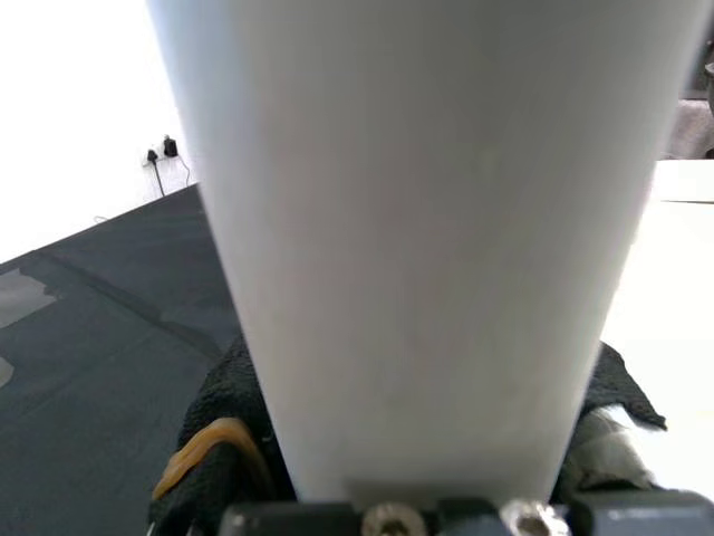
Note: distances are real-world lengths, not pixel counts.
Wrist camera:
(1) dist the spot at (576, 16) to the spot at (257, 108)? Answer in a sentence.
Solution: The distance is about 2.8 cm.
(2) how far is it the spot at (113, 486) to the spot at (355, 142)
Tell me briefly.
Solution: Approximately 19.3 cm.
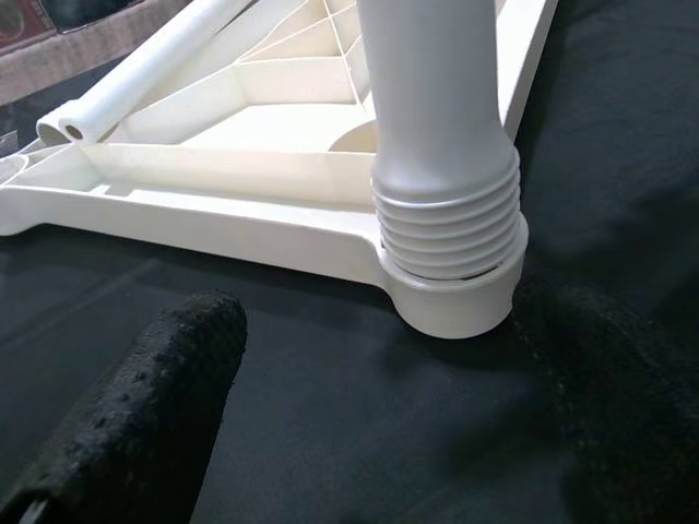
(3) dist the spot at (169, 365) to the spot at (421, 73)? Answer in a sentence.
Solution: The distance is about 7.7 cm.
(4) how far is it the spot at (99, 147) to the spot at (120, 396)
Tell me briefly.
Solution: Approximately 26.4 cm.
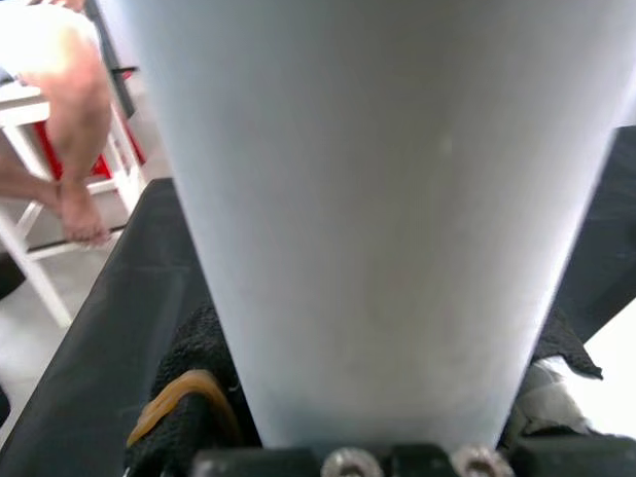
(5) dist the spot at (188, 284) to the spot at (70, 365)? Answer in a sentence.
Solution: The distance is about 8.1 cm.
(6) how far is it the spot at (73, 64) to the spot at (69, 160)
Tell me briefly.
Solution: Approximately 21.2 cm.
